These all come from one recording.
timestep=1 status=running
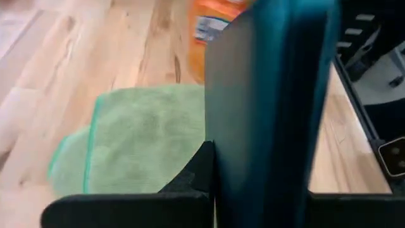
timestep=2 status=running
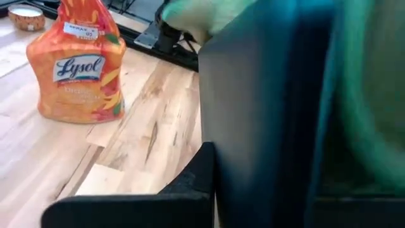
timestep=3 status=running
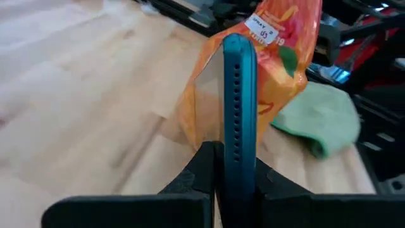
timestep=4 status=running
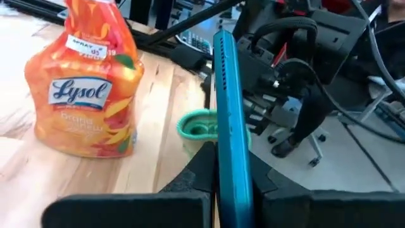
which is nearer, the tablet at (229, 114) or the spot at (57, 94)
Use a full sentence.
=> Between the tablet at (229, 114) and the spot at (57, 94), the one closer to the camera is the tablet at (229, 114).
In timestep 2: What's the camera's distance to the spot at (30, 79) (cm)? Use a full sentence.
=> From the lens, the spot at (30, 79) is about 38.4 centimetres away.
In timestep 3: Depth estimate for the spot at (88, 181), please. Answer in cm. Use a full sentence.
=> The spot at (88, 181) lies at roughly 19.4 centimetres from the camera.
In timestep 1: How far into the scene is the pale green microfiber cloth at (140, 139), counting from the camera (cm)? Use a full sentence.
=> In camera coordinates, the pale green microfiber cloth at (140, 139) has a depth of 28.4 centimetres.
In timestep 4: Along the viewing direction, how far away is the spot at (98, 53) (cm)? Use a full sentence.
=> Looking through the camera, the spot at (98, 53) is about 20.1 centimetres away.
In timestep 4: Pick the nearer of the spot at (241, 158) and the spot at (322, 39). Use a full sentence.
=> Of the two, the spot at (241, 158) and the spot at (322, 39), the one nearest the camera is the spot at (241, 158).
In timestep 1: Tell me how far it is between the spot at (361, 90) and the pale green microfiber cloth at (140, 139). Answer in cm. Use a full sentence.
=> The actual distance between the spot at (361, 90) and the pale green microfiber cloth at (140, 139) is close to 176.0 centimetres.
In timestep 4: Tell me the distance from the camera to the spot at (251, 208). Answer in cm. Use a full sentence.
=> The distance from the camera to the spot at (251, 208) is 6.0 centimetres.
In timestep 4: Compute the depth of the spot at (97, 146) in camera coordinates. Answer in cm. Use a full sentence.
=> The camera is separated from the spot at (97, 146) by 27.9 centimetres.
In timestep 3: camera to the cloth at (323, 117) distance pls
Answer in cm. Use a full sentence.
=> The cloth at (323, 117) has a depth from the camera of 37.5 centimetres.
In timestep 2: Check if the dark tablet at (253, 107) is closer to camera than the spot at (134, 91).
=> Yes.
